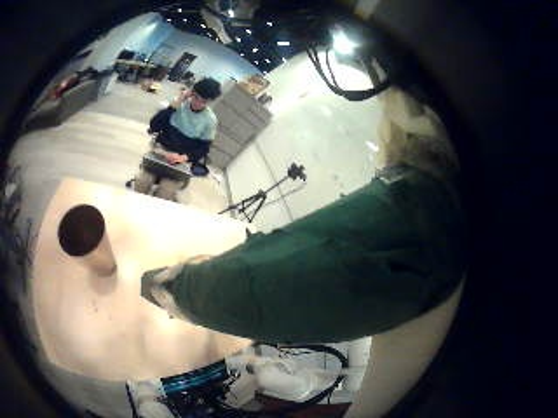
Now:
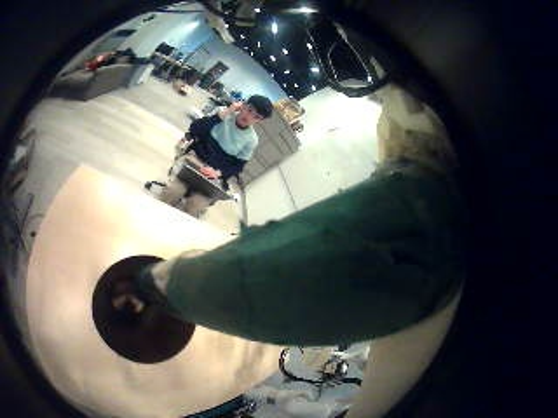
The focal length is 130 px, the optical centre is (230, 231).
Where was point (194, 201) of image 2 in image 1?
[164, 187]
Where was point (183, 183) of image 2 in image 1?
[150, 173]
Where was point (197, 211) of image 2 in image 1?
[171, 196]
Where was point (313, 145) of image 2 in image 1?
[285, 114]
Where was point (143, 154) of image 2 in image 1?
[121, 156]
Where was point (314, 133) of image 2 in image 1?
[286, 102]
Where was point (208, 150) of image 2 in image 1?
[171, 138]
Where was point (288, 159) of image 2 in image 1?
[263, 132]
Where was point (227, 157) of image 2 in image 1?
[191, 141]
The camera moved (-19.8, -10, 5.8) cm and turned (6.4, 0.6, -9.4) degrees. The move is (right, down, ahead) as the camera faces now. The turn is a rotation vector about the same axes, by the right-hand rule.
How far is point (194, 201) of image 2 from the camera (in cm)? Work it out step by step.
Match in image 1: (164, 187)
Lens distortion: too large to triangulate
Depth ≈ 79.5 cm
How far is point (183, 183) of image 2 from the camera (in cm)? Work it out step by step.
Match in image 1: (150, 173)
Lens distortion: too large to triangulate
Depth ≈ 73.8 cm
